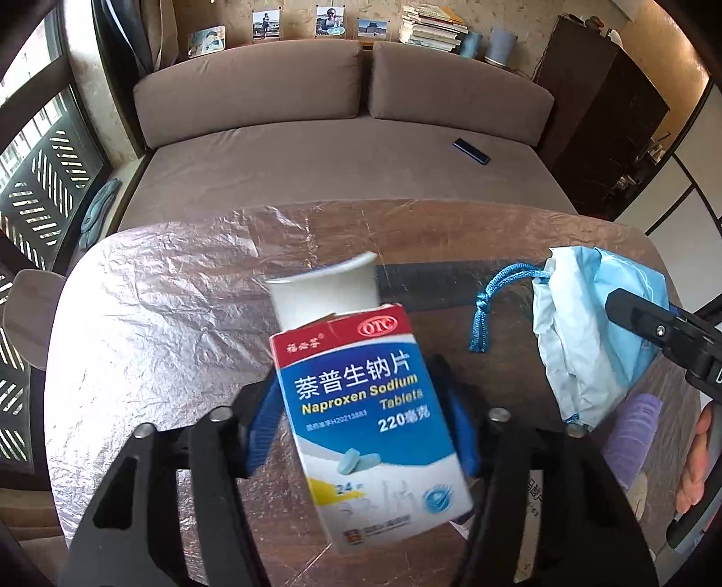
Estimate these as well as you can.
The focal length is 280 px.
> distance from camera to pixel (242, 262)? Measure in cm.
From where the picture was taken, pixel (242, 262) is about 14.3 centimetres away.
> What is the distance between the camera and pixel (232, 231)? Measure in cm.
The range from the camera to pixel (232, 231) is 15.2 centimetres.
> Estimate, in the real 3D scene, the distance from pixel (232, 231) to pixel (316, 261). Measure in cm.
The distance from pixel (232, 231) to pixel (316, 261) is 5.7 centimetres.
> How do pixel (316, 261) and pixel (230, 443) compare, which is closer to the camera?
In the comparison between pixel (316, 261) and pixel (230, 443), the closer to the camera is pixel (230, 443).
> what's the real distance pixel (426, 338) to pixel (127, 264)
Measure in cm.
The direct distance between pixel (426, 338) and pixel (127, 264) works out to 19.1 centimetres.
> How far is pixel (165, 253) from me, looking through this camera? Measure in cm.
The range from the camera to pixel (165, 253) is 14.1 centimetres.
